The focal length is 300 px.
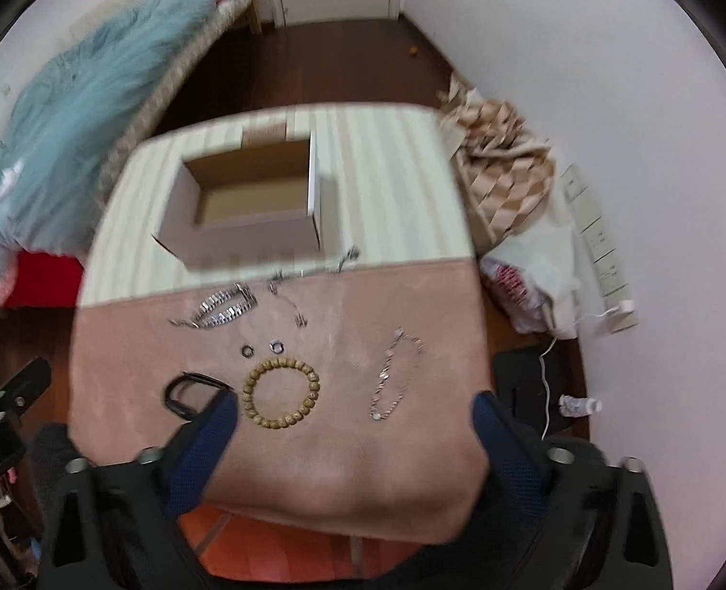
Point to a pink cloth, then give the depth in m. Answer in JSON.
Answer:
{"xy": [309, 464], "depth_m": 0.254}

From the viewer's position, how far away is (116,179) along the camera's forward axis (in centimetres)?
44.0

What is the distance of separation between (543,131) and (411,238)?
0.737 meters

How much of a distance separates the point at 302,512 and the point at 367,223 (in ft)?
1.085

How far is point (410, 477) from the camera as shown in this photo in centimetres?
25.1

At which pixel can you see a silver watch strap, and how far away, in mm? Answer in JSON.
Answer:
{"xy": [220, 313], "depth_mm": 304}

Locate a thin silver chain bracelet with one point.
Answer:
(393, 380)

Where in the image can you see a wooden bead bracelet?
(281,392)

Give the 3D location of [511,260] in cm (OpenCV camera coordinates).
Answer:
(35.9, -8.7, 64.9)

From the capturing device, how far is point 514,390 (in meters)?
0.687

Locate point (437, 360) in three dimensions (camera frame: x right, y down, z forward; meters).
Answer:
(0.077, 0.066, 0.293)

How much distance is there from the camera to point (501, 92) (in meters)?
0.817

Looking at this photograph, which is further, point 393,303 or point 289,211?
point 289,211

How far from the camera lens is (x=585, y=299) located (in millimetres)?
623

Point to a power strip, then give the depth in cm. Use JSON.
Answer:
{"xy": [602, 252], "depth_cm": 54.8}

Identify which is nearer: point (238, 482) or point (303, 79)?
point (238, 482)

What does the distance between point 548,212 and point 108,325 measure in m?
0.965

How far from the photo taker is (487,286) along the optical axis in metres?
0.741

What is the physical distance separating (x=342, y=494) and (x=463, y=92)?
108.2 cm

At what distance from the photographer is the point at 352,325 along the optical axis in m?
0.303

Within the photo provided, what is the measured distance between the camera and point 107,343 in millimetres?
285

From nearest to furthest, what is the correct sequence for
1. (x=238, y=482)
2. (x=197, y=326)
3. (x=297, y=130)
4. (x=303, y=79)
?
(x=238, y=482) → (x=197, y=326) → (x=297, y=130) → (x=303, y=79)

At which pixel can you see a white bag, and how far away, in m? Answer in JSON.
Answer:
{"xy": [535, 281], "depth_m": 0.588}
